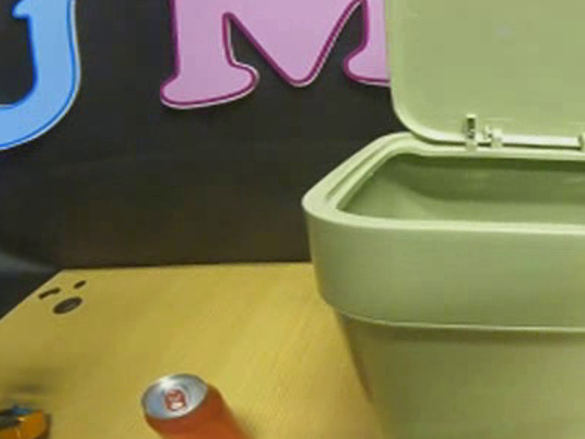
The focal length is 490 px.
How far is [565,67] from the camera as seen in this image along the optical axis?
0.254 meters

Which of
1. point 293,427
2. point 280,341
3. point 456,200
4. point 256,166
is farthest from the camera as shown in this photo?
point 256,166

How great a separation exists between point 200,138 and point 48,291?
21.56 inches

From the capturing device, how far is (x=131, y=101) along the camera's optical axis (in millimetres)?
566

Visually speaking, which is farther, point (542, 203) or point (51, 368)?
point (51, 368)

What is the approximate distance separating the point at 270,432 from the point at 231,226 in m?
0.373

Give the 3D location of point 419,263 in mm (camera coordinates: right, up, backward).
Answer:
(37, -14, -131)

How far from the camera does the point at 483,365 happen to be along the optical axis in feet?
0.484

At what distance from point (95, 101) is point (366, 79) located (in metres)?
0.358

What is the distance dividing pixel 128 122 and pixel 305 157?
25.0 cm

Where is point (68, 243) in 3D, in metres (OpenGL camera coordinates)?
(-0.426, -0.028, -0.803)

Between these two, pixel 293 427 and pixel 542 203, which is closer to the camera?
pixel 542 203

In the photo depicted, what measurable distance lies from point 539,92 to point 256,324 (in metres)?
0.468

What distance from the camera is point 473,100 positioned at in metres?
0.289

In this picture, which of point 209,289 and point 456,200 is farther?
point 209,289

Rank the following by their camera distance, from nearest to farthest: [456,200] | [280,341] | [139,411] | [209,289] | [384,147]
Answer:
[384,147]
[456,200]
[139,411]
[280,341]
[209,289]

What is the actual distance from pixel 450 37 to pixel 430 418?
0.846 feet

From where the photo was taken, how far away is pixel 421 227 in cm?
12.7

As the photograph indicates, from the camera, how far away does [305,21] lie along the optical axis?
1.506 feet

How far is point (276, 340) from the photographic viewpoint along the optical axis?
557mm

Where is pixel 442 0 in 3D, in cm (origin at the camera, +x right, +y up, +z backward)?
(8.1, 16.5, -26.3)

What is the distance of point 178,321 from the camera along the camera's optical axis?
0.653 meters

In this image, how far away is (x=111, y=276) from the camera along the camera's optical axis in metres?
0.863
